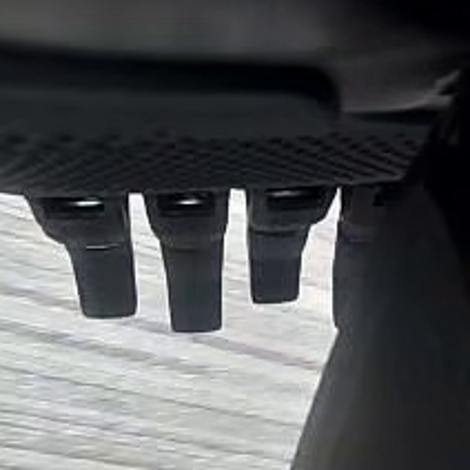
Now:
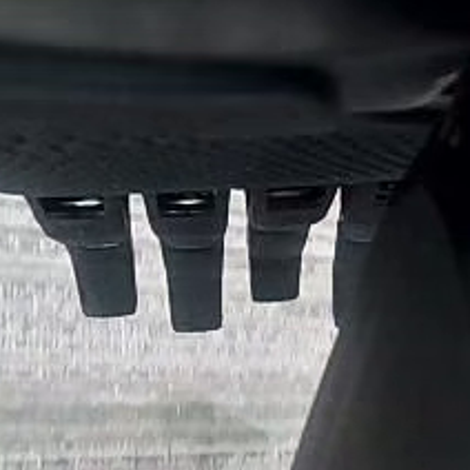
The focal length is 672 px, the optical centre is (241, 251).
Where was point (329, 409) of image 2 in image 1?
on the gripper
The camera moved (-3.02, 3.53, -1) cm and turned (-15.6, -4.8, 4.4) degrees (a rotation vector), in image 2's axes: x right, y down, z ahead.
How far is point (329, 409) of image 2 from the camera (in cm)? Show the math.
Match in image 1: it moves with the camera, so can't triangulate
Depth ~ 7.8 cm
